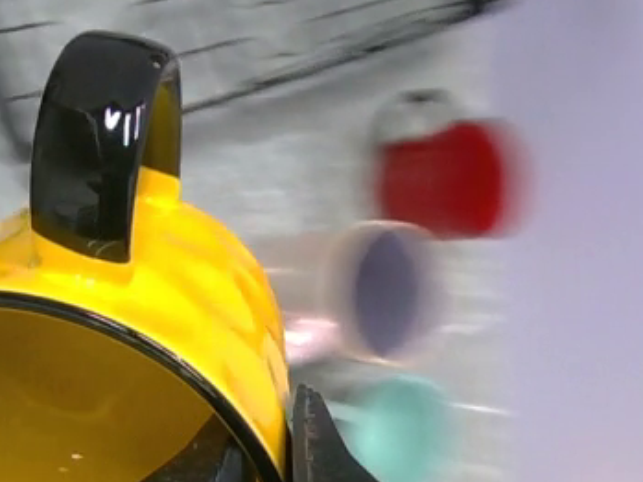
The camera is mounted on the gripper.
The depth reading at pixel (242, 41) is 51.9 centimeters.
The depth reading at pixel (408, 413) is 53.9 centimeters.
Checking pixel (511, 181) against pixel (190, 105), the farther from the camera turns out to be pixel (511, 181).
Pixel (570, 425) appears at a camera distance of 62.3 centimeters.
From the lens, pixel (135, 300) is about 10.7 centimeters away.
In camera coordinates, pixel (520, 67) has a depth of 65.4 centimeters.
